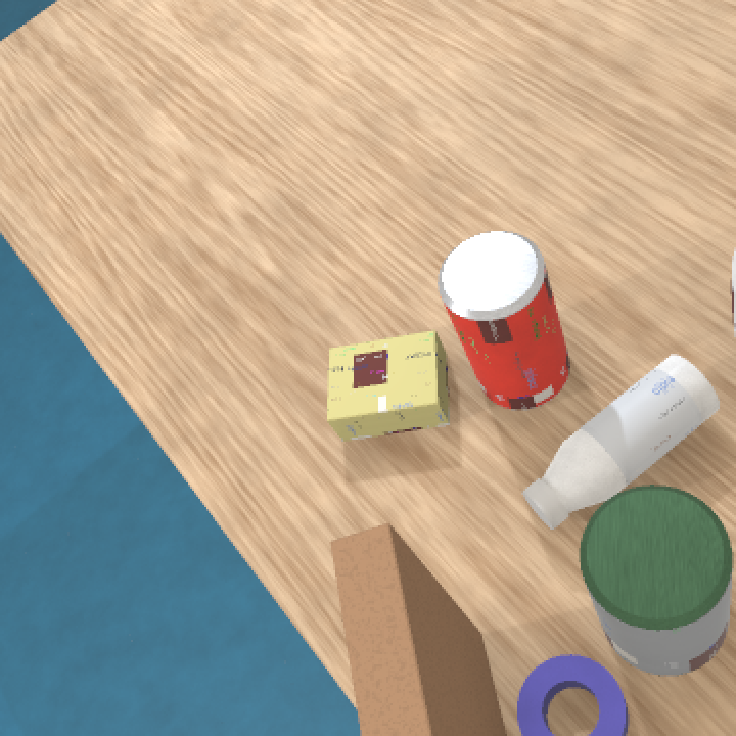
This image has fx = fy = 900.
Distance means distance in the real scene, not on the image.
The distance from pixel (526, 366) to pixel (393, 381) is 4.0 inches.
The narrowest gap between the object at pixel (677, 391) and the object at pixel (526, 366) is 1.6 inches.
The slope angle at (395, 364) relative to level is 0°.
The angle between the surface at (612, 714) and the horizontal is 0°.
